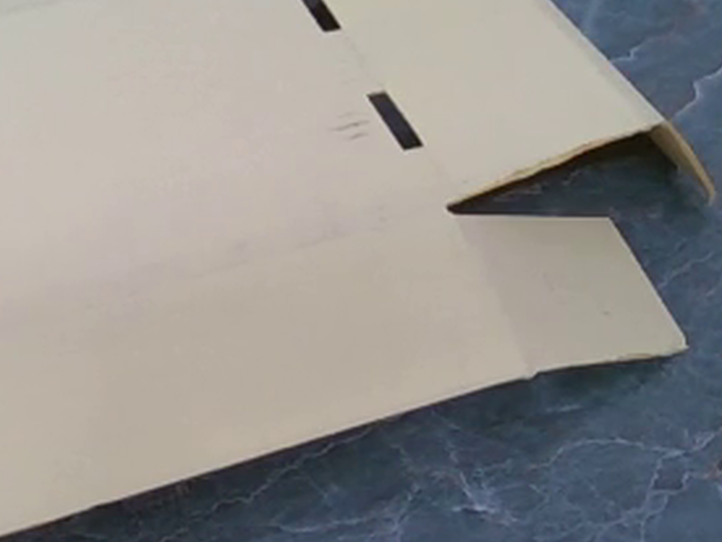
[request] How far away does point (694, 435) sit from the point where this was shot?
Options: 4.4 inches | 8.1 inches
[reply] 8.1 inches
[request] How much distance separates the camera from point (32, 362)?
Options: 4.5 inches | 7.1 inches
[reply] 7.1 inches
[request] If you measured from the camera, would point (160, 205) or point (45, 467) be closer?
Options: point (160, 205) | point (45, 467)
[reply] point (45, 467)
